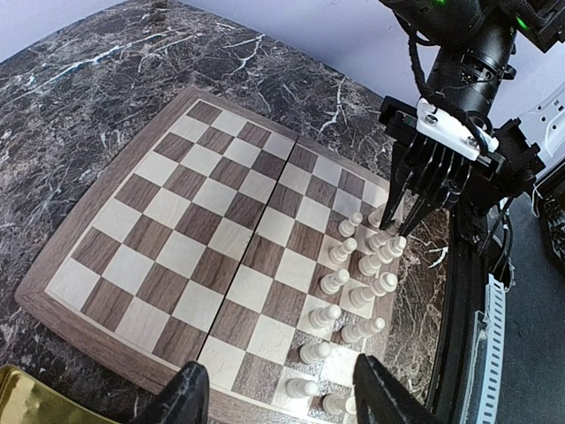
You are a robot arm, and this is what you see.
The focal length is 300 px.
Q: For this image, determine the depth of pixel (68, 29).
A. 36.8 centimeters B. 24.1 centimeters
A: A. 36.8 centimeters
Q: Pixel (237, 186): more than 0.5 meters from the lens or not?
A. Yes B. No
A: B. No
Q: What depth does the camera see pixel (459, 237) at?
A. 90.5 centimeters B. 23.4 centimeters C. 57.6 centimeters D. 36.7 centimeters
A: D. 36.7 centimeters
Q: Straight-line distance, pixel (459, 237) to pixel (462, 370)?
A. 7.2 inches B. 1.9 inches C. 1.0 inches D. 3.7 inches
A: A. 7.2 inches
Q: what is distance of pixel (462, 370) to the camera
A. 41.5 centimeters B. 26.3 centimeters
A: B. 26.3 centimeters
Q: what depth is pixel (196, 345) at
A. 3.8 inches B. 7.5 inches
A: B. 7.5 inches
